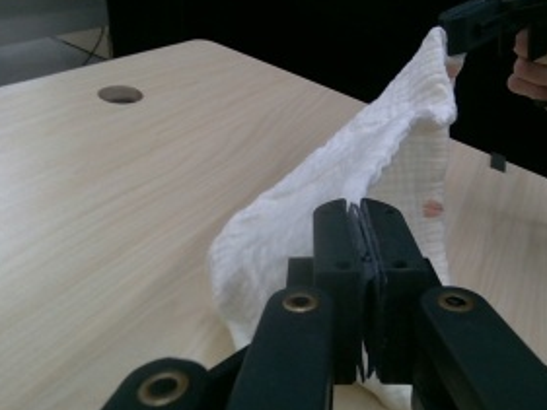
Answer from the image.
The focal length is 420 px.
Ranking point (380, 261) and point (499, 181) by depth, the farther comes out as point (499, 181).
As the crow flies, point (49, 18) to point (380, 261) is 181.7 cm.
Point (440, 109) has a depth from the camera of 17.3 cm.
